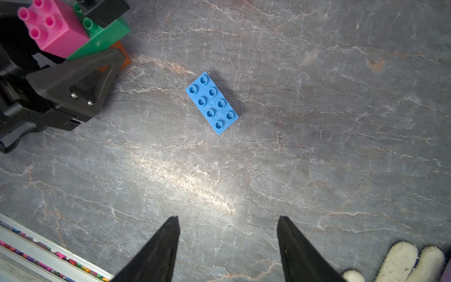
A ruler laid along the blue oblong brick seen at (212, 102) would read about 6 cm.
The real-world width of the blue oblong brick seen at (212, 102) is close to 3 cm.
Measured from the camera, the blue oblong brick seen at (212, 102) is 18 cm away.
